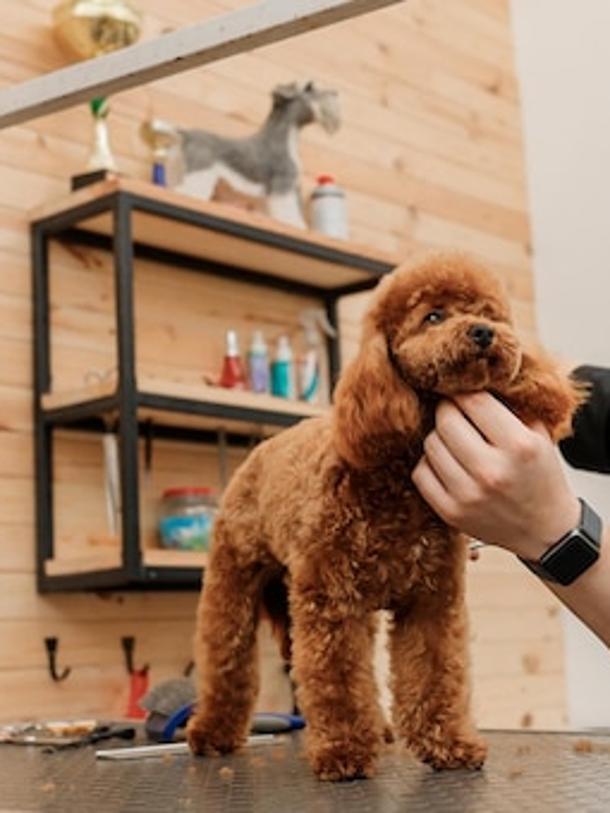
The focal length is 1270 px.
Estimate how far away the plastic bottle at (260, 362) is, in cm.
277.0
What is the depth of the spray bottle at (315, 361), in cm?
299.0
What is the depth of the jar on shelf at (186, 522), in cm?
252.9
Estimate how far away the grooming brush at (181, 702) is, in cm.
154.8
